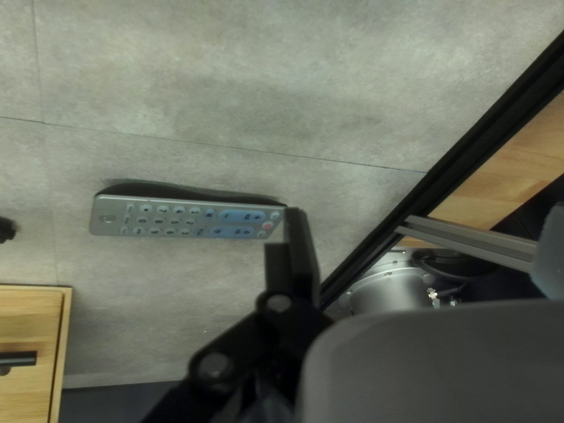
distance camera the spot at pixel 113,20
(in inches) Digits only.

8.4

distance from camera to the spot at pixel 492,250 in inches? Digits only.

12.2

Hey, which is nearer the camera, the spot at pixel 483,192 or the spot at pixel 205,218?

spot at pixel 205,218

At what distance from the camera does the spot at pixel 420,62 appear in inches? Digits only.

10.7

Could you estimate how far the spot at pixel 351,397 is from the camera in inches? Digits only.

2.8

